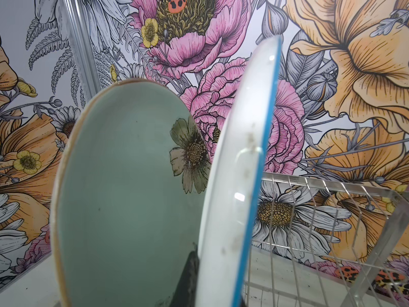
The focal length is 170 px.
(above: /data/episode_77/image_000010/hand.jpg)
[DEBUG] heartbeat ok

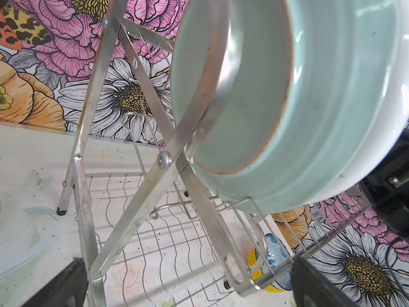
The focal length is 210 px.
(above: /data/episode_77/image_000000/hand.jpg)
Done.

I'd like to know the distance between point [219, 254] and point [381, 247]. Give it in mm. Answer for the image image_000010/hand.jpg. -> 310 mm
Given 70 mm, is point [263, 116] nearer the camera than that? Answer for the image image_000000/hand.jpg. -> No
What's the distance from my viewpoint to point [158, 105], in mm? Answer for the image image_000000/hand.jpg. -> 147 mm
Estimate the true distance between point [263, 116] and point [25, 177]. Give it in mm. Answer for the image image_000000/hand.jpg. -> 444 mm
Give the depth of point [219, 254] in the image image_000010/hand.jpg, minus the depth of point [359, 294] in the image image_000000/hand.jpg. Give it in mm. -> -591 mm
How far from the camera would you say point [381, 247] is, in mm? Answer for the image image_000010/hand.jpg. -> 228 mm
